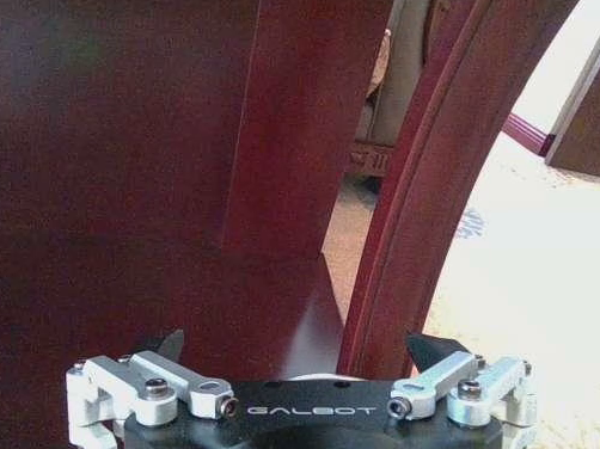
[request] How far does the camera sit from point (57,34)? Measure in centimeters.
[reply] 61.2 cm
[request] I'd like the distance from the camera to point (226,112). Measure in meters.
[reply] 0.699 m
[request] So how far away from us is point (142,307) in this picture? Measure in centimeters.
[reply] 66.1 cm
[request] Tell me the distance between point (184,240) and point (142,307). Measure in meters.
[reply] 0.165 m
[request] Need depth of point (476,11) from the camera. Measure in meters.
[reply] 0.313 m
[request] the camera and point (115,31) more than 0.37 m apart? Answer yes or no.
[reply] Yes
